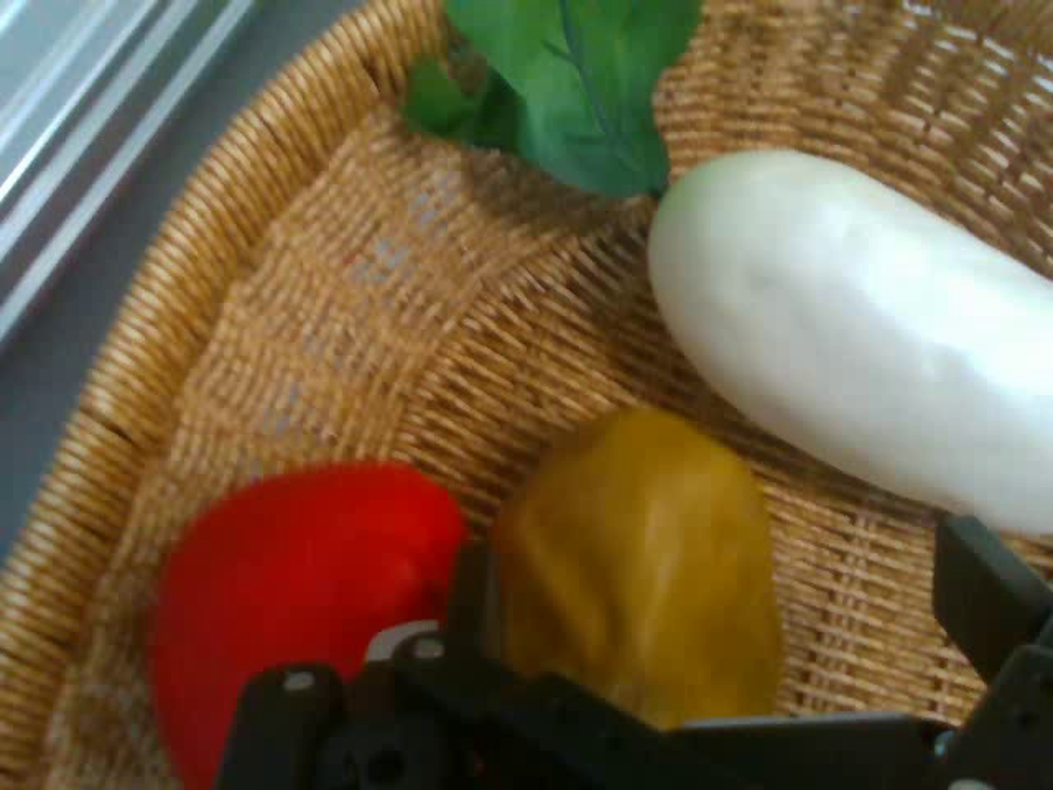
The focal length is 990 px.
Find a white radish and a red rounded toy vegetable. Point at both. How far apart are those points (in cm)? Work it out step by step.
White radish: at (876, 336), depth ≈ 20.7 cm
Red rounded toy vegetable: at (313, 560), depth ≈ 19.2 cm
Difference across the image ≈ 12.1 cm
Depth difference = 20.7 - 19.2 = 1.5 cm
Distance = sqrt(difference across the image^2 + depth difference^2) = sqrt(12.1^2 + 1.5^2) = 12.2 cm
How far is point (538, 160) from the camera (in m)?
0.234
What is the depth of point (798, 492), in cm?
25.1
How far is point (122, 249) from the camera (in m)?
0.338
